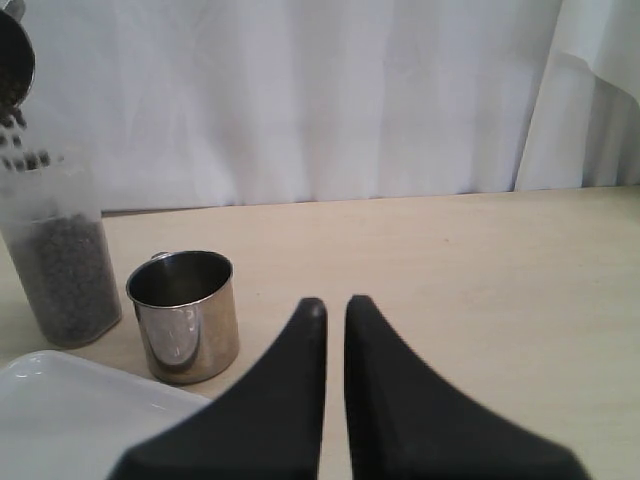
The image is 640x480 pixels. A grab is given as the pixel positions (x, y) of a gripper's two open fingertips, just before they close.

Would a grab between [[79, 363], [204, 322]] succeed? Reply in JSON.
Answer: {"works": false, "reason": "finger_hits_object"}

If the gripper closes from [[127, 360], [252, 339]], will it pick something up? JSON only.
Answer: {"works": false, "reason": "slips"}

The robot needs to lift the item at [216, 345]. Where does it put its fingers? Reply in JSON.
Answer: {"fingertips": [[127, 315], [239, 292]]}

